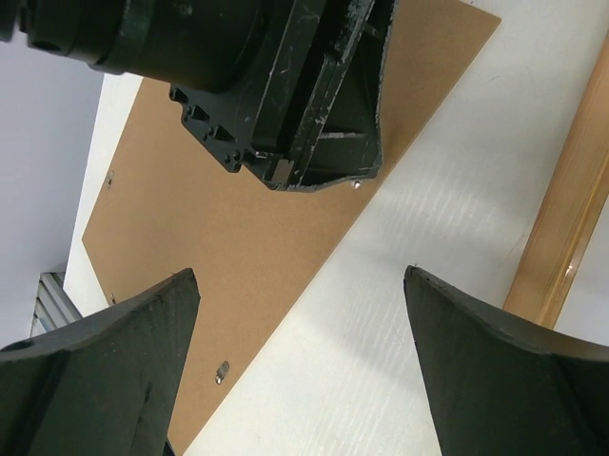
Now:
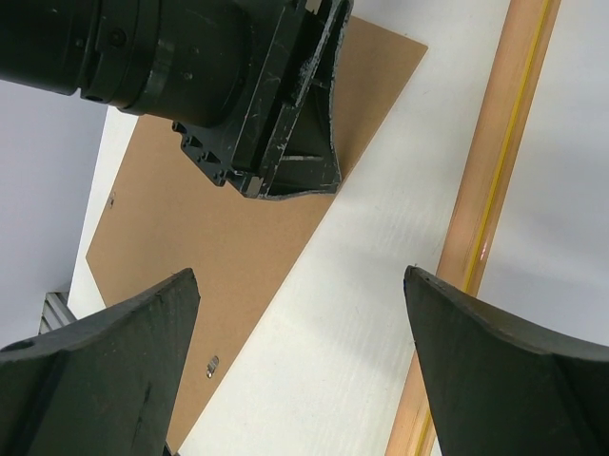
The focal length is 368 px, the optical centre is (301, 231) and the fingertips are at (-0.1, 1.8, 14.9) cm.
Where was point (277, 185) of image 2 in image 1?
[312, 172]
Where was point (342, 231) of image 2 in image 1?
[381, 233]
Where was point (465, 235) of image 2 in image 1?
[553, 248]
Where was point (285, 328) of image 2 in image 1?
[307, 339]
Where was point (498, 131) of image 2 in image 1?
[600, 137]
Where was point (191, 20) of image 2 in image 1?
out of view
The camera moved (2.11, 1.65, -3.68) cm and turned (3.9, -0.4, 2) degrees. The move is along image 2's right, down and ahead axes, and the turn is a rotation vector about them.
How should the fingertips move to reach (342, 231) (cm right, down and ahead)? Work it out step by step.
In image 1: (381, 233)
Lens distortion: small
Corrected for the turn = (381, 233) rotated by (-3.9, 0.4, -2) degrees = (384, 255)
Parallax in x = 384 - 342 = 42 px
Pixels from centre = 384 - 301 = 83 px
Depth = (focal length * move right - pixels from centre * move ahead) / parallax = (368 * 2.11 - 83 * (-3.68)) / 42 = (776.48 - (-305.44)) / 42 = 1081.92 / 42 = 25.8 cm
Right of the camera = (x - centre x) * depth / focal length = (342 - 301) * 25.8 / 368 = 2.9 cm
Down from the camera = (y - centre y) * depth / focal length = (231 - 231) * 25.8 / 368 = 0.0 cm
From the fingertips = (right, down, depth) - fingertips = (2.9, 0.0, 25.8) - (-0.1, 1.8, 14.9) = (3.0, -1.8, 10.9) cm
Is that point where the fingertips would close? no
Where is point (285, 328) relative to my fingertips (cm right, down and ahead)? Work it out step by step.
In image 1: (307, 339)
Lens distortion: small
Corrected for the turn = (307, 339) rotated by (-3.9, 0.4, -2) degrees = (314, 366)
Parallax in y = 366 - 328 = 38 px
Pixels from centre = 366 - 231 = 135 px
Depth = (focal length * move down - pixels from centre * move ahead) / parallax = (368 * 1.65 - 135 * (-3.68)) / 38 = (607.2 - (-496.8)) / 38 = 1104 / 38 = 29.1 cm
Right of the camera = (x - centre x) * depth / focal length = (285 - 301) * 29.1 / 368 = -1.3 cm
Down from the camera = (y - centre y) * depth / focal length = (328 - 231) * 29.1 / 368 = 7.7 cm
From the fingertips = (right, down, depth) - fingertips = (-1.3, 7.7, 29.1) - (-0.1, 1.8, 14.9) = (-1.2, 5.9, 14.2) cm
Is that point where the fingertips would close? no
